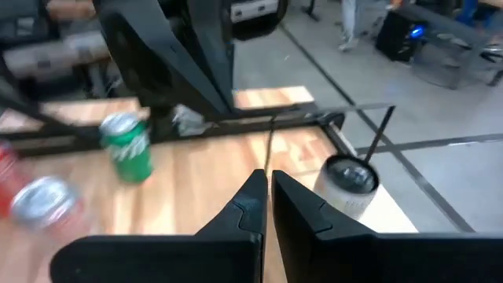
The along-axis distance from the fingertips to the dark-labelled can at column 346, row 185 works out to 11.0 cm.
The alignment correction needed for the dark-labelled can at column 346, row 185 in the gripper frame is 7.8 cm right and 6.5 cm down.
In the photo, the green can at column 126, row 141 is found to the left of the gripper.
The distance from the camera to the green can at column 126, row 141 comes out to 39.8 cm.
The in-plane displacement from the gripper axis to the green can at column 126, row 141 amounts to 20.7 cm left and 8.5 cm down.
